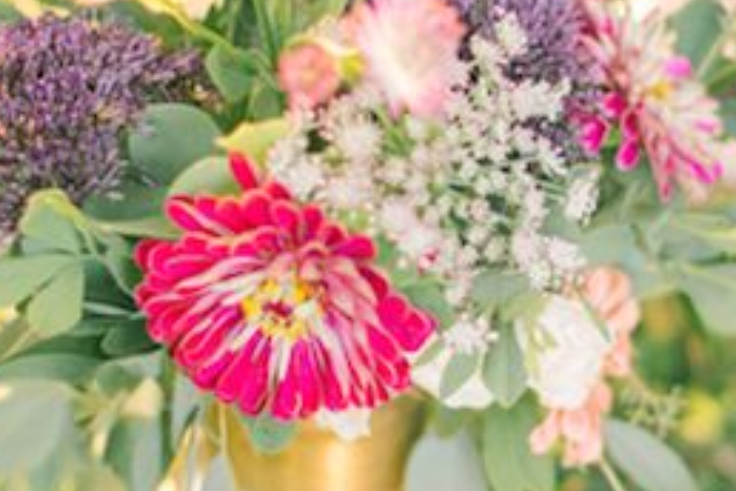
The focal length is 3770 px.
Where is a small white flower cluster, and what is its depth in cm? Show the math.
Position in the image: (452, 175)
Endpoints: (275, 144), (597, 195)
Size in pixels = √((597 - 275)² + (195 - 144)²) = 326 px
Physical size ≈ 11.1 cm
Distance = focal length · physical size / size in pixels = 3770 · 11.1 / 326 = 128.4 cm
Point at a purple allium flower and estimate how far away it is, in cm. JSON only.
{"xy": [15, 135], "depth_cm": 131.8}
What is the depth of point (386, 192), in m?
1.277
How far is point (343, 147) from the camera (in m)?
1.276
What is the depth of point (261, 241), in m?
1.265
